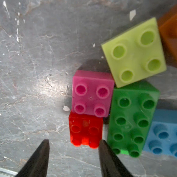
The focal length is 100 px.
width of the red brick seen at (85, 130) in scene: 3.0 cm
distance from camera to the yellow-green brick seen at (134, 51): 6.5 cm
